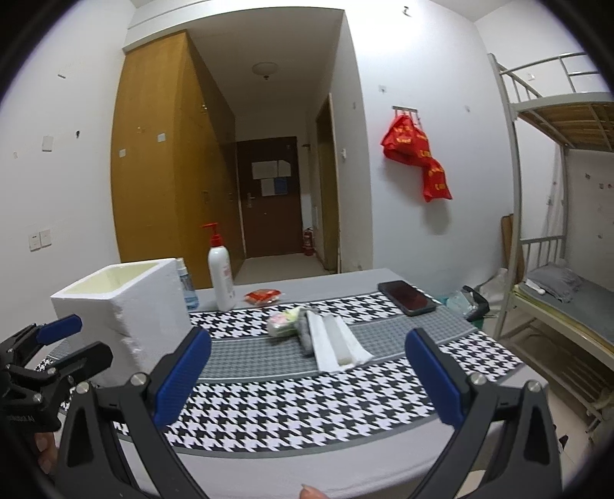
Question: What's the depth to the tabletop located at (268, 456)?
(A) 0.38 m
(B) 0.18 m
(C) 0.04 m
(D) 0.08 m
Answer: (B)

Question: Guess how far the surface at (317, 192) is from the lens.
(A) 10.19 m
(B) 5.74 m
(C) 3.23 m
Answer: (C)

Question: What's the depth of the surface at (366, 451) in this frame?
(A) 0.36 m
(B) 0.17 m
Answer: (B)

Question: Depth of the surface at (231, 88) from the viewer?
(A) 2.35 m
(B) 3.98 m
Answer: (A)

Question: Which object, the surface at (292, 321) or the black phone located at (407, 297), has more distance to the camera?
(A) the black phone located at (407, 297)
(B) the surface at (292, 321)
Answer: (A)

